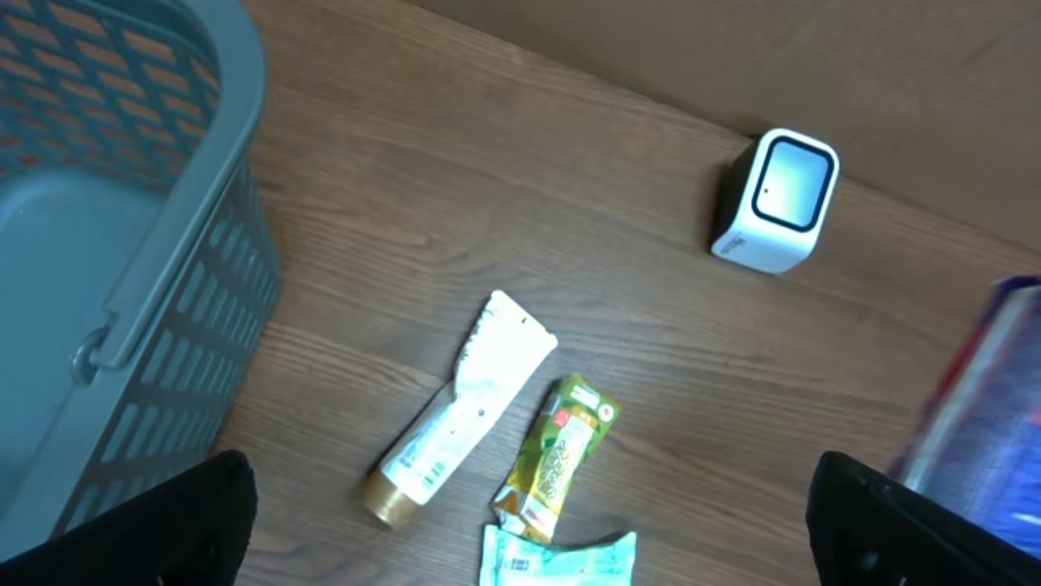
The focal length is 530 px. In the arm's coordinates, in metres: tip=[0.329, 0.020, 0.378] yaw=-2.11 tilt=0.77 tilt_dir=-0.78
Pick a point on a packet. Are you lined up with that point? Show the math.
Packet: at (579, 414)
Where the gripper would land, going straight down: (424, 457)
Gap right in the image ≈ 0.128 m
Gap up in the image ≈ 0.036 m
Image right, in the arm's axes = (cos(yaw), sin(yaw)) = (cos(-2.11), sin(-2.11)) = (-0.513, -0.858)
Image up, in the arm's axes = (-sin(yaw), cos(yaw)) = (0.858, -0.513)
Move = gap right × image right + gap up × image up = 0.128 × (-0.513, -0.858) + 0.036 × (0.858, -0.513) = (-0.035, -0.128) m
Goal = tip + move = (0.329, 0.020) + (-0.035, -0.128) = (0.294, -0.108) m
Distance to move = √((-0.035)² + (-0.128)²) = 0.133 m
Lined up (within 0.02 m)? 0.133 ≥ 0.02, so no
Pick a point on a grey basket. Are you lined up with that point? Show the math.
Grey basket: at (139, 258)
Where the gripper would land, going straight down: (424, 457)
Gap right in the image ≈ -0.120 m
Gap up in the image ≈ 0.073 m
Image right, in the arm's axes = (cos(yaw), sin(yaw)) = (cos(-2.11), sin(-2.11)) = (-0.513, -0.858)
Image up, in the arm's axes = (-sin(yaw), cos(yaw)) = (0.858, -0.513)
Move = gap right × image right + gap up × image up = -0.120 × (-0.513, -0.858) + 0.073 × (0.858, -0.513) = (0.124, 0.066) m
Goal = tip + move = (0.329, 0.020) + (0.124, 0.066) = (0.453, 0.086) m
Distance to move = √(0.124² + 0.066²) = 0.140 m
Lined up (within 0.02 m)? 0.140 ≥ 0.02, so no
